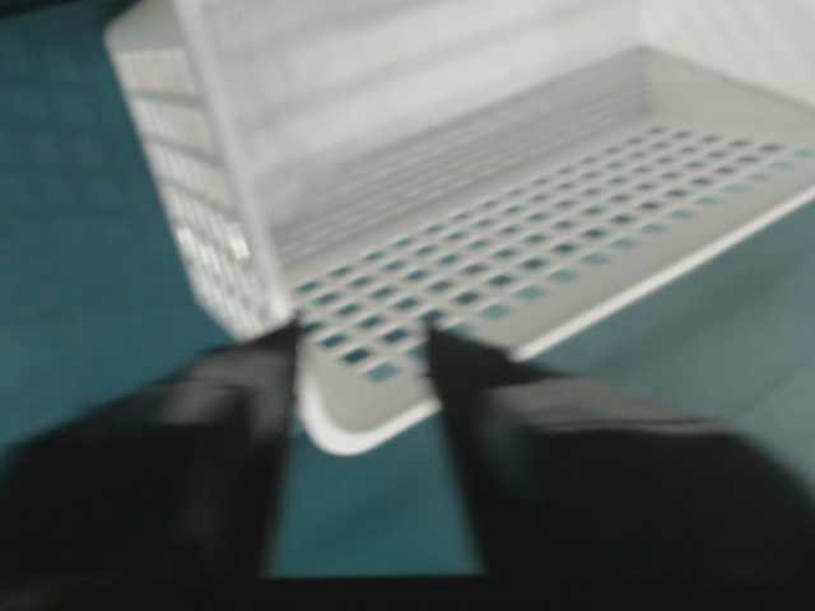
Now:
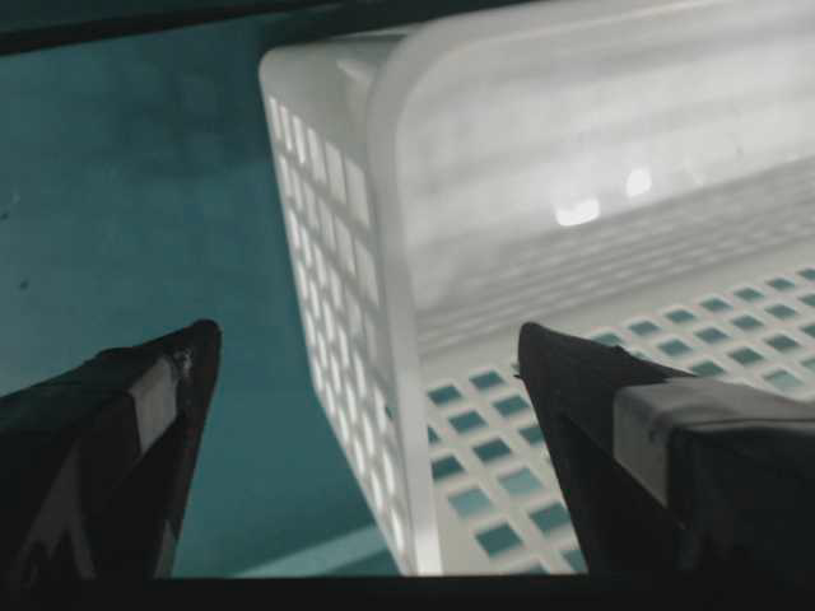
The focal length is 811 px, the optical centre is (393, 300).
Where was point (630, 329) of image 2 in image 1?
[452, 217]
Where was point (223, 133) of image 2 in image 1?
[87, 90]
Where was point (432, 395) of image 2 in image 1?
[300, 287]
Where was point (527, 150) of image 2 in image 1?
[342, 84]
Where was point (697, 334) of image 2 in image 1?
[503, 210]
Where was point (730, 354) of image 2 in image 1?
[529, 218]
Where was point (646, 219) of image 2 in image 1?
[451, 132]
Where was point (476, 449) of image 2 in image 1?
[338, 312]
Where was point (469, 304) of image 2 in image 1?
[319, 218]
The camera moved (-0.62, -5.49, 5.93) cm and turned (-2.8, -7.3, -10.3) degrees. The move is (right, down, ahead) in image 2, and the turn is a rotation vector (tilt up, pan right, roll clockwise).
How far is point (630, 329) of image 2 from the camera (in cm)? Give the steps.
In image 1: (452, 217)
Lens distortion: small
With the camera's turn undone = (452, 217) rotated by (2.8, 7.3, 10.3) degrees = (576, 197)
Shift in y = 197 - 329 = -132 px
Pixels from centre = 197 - 300 = -103 px
Depth = (focal length * move down - pixels from centre * move ahead) / shift = (811 * (-5.49) - (-103) * 5.93) / (-132) = (-4452.39 - (-610.79)) / (-132) = -3841.6 / (-132) = 29.1 cm
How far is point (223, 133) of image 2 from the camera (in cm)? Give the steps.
In image 1: (87, 90)
Lens distortion: small
With the camera's turn undone = (87, 90) rotated by (2.8, 7.3, 10.3) degrees = (240, 14)
Shift in y = 14 - 133 = -119 px
Pixels from centre = 14 - 300 = -286 px
Depth = (focal length * move down - pixels from centre * move ahead) / shift = (811 * (-5.49) - (-286) * 5.93) / (-119) = (-4452.39 - (-1695.98)) / (-119) = -2756.41 / (-119) = 23.2 cm
